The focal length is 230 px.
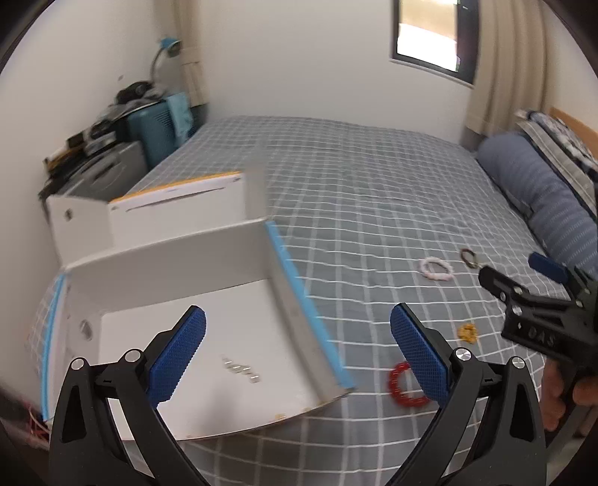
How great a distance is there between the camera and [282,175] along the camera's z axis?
70.0 centimetres

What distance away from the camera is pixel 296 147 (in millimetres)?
868

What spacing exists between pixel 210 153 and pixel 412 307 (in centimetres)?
88.7

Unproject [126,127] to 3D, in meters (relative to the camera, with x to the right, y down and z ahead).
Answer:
(-0.722, -0.503, 0.676)

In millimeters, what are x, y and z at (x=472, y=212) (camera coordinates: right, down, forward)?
(582, -110, 595)

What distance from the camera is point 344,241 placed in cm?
46.5

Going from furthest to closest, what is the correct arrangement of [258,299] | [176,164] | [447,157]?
[447,157]
[176,164]
[258,299]

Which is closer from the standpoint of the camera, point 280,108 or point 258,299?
point 258,299

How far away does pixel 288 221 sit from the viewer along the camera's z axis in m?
0.51

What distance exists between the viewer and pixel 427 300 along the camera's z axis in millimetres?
347

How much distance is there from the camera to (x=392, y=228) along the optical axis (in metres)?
0.51

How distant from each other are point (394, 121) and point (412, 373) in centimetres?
117.2

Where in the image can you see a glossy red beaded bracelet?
(405,385)

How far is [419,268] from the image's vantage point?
404 millimetres

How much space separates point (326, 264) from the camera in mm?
411

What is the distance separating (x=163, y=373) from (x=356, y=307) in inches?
12.37

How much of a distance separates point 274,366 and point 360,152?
0.85 m

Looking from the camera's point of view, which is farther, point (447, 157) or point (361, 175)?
point (447, 157)
